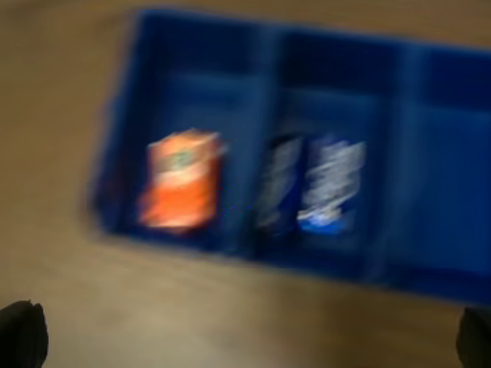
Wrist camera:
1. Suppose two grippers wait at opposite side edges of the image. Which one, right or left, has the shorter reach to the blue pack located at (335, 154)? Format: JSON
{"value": "right"}
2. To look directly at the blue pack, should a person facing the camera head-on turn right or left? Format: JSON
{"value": "left"}
